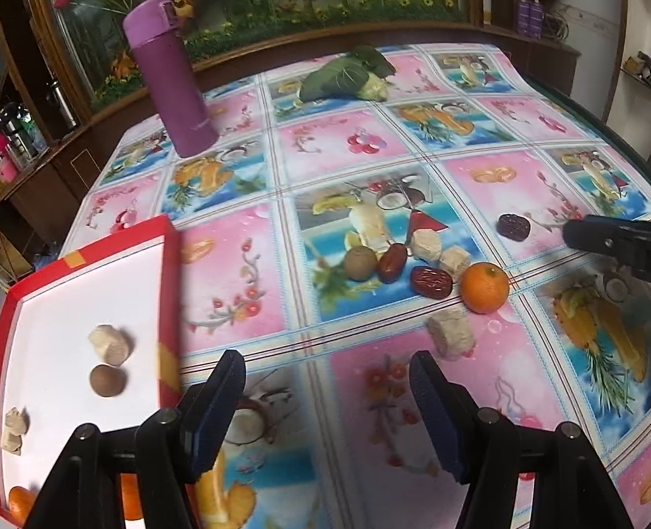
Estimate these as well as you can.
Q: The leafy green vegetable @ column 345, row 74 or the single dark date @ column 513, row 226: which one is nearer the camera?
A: The single dark date
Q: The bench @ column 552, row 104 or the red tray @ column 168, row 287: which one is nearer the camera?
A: The red tray
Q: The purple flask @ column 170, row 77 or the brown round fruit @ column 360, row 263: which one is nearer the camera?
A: The brown round fruit
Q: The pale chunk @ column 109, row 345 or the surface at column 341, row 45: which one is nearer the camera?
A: The pale chunk @ column 109, row 345
